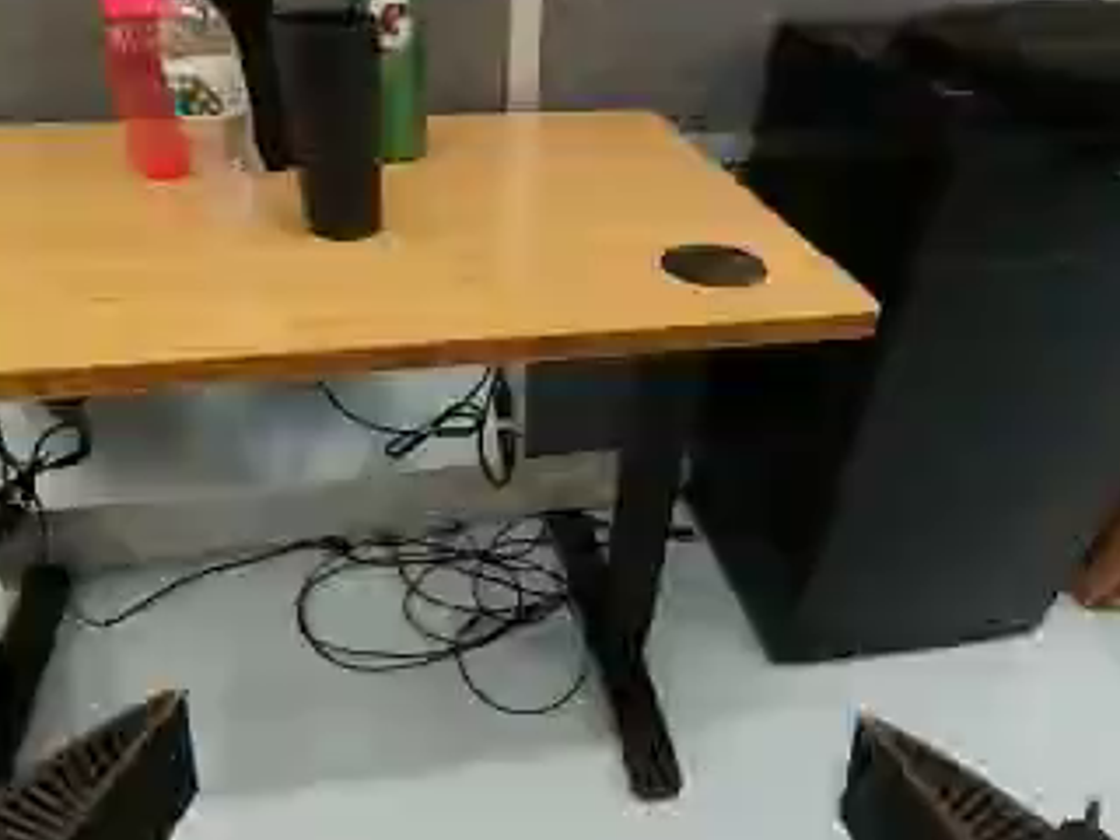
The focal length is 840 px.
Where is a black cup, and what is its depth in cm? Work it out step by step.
Position in the image: (334, 141)
Endpoints: (290, 126), (380, 120)
Span in pixels = sqrt((380 - 290)**2 + (126 - 120)**2) = 90 px
Physical span ~ 7.4 cm
Distance = focal length * physical span / span in pixels = 840 * 7.4 / 90 = 69.1 cm
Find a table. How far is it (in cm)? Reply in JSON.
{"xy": [519, 281], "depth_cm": 69.9}
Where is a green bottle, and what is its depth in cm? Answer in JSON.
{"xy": [404, 50], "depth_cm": 84.8}
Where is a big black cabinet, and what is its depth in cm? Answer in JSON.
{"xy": [1009, 369], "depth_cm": 98.4}
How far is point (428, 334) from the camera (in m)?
0.625
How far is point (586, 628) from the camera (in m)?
1.294
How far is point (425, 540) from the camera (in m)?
1.453
